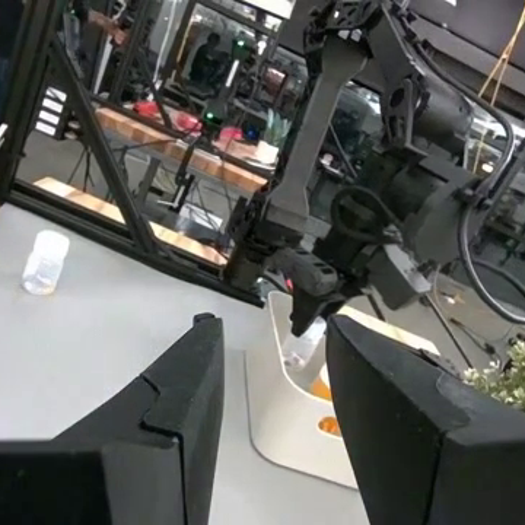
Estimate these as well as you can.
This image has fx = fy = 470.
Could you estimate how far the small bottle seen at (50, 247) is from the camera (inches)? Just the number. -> 18.8
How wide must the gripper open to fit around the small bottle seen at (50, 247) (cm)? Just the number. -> 3.5
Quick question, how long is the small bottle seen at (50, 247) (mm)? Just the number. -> 69
